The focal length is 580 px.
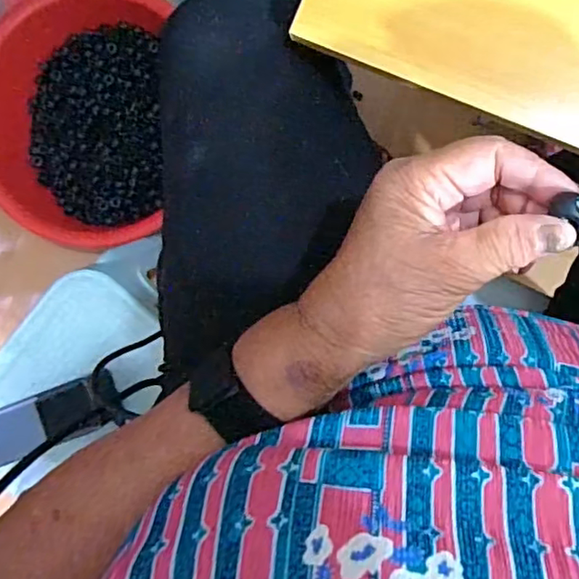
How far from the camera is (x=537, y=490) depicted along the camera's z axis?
0.637 feet

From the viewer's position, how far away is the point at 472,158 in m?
0.24

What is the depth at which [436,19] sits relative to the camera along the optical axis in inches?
12.67

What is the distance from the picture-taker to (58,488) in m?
0.27

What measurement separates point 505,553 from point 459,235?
4.72 inches

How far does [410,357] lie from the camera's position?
30.2 centimetres

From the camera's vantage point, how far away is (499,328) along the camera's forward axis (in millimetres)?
305

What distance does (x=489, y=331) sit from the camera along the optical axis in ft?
0.99

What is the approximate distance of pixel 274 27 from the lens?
1.210 ft

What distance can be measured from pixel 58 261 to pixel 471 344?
763 millimetres

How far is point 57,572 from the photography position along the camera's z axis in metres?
0.25

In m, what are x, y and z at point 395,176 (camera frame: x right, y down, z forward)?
(0.049, -0.052, 0.248)

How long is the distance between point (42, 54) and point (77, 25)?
0.215 ft

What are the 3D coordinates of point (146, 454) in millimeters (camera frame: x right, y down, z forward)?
(-57, 66, 259)

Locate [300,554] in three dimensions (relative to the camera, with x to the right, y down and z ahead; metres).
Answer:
(0.006, 0.079, 0.186)
